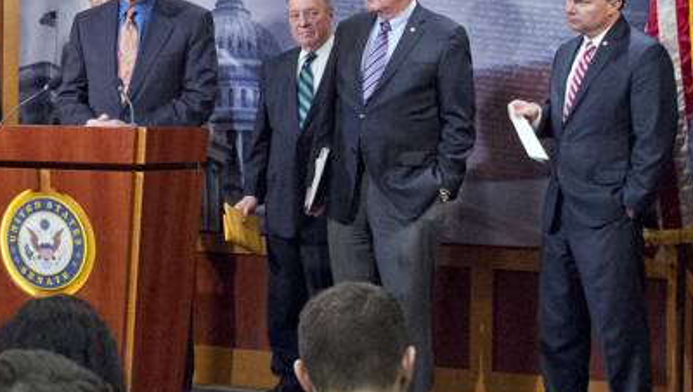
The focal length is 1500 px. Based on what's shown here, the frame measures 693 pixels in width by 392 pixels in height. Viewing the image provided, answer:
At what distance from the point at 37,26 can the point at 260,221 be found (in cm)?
141

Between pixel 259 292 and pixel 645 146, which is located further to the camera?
pixel 259 292

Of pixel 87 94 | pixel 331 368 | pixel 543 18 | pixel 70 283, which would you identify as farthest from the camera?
pixel 543 18

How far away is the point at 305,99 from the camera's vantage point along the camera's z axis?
19.4 ft

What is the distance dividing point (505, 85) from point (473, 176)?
0.37 meters

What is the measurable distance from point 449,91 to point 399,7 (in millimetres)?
359

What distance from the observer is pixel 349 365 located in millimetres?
2248

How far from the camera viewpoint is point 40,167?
4166mm

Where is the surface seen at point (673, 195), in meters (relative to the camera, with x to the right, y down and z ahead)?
(1.13, 0.00, 5.32)

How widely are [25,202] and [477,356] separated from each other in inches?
95.5

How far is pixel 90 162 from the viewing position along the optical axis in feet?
13.5

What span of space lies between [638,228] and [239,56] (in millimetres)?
2035

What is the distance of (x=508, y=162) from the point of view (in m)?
5.90

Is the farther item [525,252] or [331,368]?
[525,252]

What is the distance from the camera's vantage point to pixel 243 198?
6093 millimetres

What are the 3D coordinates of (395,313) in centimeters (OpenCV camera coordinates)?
(8, 18, 235)

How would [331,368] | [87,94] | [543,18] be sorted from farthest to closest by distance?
[543,18], [87,94], [331,368]

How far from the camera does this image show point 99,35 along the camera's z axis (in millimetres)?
4858

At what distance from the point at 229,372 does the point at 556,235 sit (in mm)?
1886

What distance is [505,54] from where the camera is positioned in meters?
5.90

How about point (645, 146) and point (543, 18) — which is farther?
point (543, 18)

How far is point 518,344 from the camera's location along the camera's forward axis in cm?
599

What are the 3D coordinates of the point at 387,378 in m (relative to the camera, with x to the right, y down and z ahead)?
(0.06, 0.27, 2.26)
